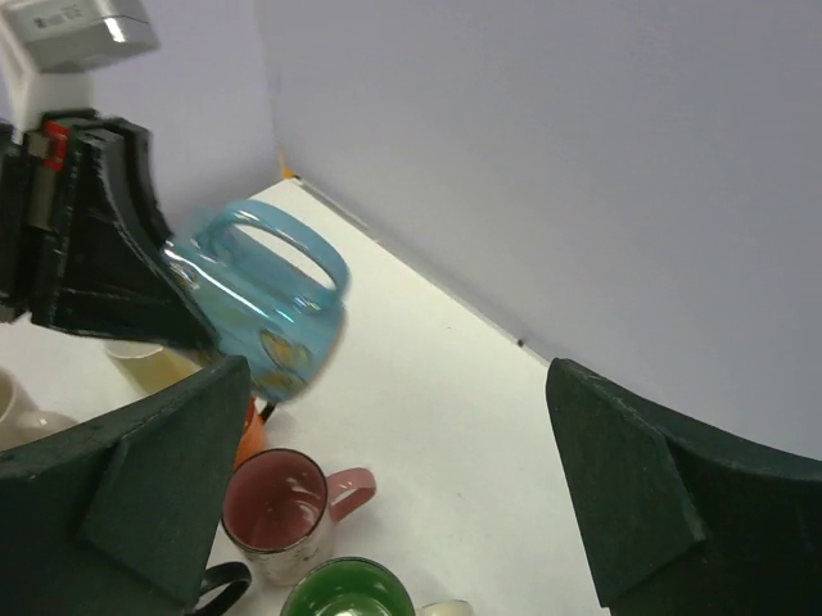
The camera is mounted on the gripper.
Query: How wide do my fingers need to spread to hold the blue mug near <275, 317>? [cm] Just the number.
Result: 8.0
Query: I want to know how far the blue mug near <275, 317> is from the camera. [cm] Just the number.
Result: 27.9
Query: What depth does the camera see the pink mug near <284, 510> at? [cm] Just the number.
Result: 47.1
